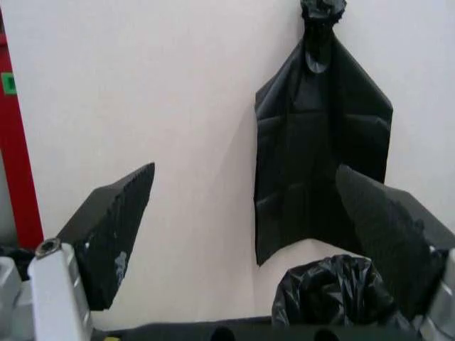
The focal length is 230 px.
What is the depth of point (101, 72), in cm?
43.9
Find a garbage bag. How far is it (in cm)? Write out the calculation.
Location: (324, 115)
Endpoints: (257, 131), (390, 133)
Size in pixels = sqrt((390 - 257)^2 + (133 - 131)^2) = 133 px
True size: about 26.1 cm
Depth = focal length * true size / size in pixels = 230 * 26.1 / 133 = 45.1 cm
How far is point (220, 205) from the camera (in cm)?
51.9
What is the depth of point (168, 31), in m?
0.44
